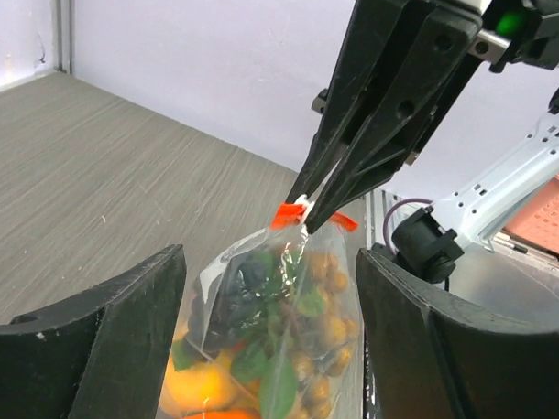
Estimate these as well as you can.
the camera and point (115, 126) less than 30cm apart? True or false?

False

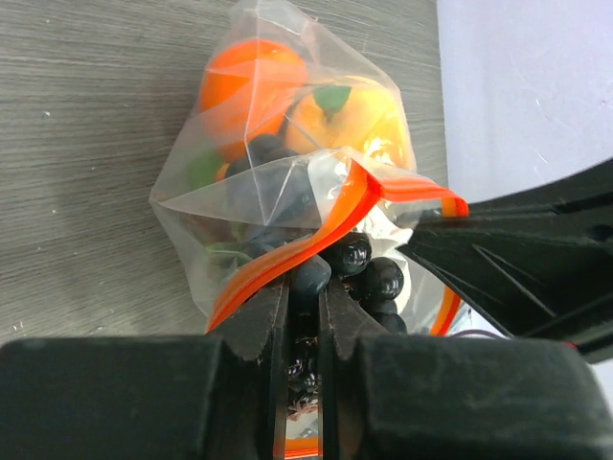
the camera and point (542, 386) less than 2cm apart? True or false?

False

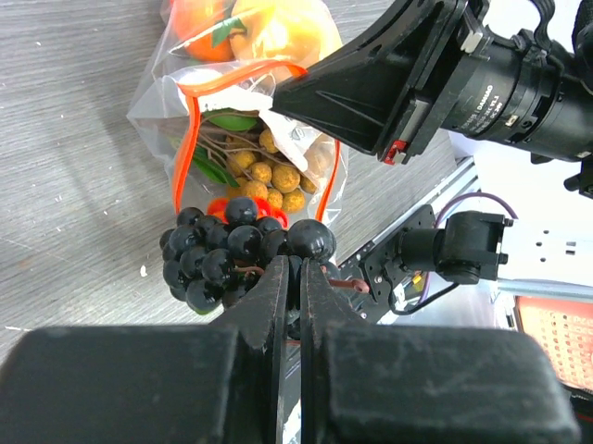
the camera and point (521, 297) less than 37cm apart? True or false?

False

